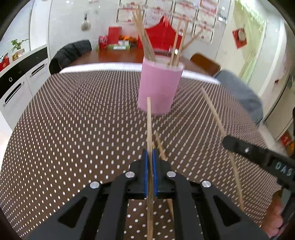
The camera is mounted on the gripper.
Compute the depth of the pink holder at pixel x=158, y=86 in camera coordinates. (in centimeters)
Somewhere near 18.7 centimeters.

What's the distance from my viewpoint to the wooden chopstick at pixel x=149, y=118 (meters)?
It's roughly 0.147 meters from the lens.

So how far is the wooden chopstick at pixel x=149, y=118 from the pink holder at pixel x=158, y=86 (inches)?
It comes to 2.8 inches.

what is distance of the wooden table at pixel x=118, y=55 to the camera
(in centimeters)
It's roughly 52.1 centimeters from the lens.

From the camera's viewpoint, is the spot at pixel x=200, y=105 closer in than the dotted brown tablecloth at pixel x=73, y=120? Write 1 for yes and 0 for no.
0

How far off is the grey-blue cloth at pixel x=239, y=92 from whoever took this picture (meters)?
Somewhere near 0.418 meters.

